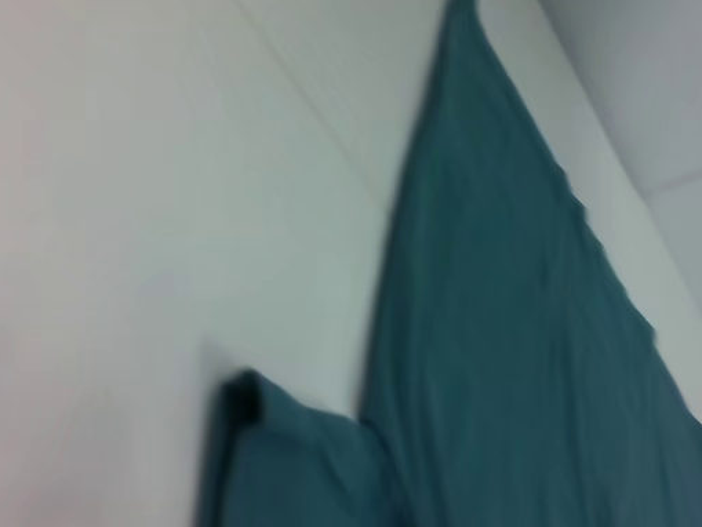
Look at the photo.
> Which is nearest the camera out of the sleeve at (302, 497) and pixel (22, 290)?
Pixel (22, 290) is in front.
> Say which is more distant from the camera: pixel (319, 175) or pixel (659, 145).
Pixel (659, 145), it's more distant.
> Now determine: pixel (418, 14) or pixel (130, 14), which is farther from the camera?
pixel (418, 14)
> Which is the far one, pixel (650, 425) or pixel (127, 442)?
Pixel (650, 425) is the farther one.
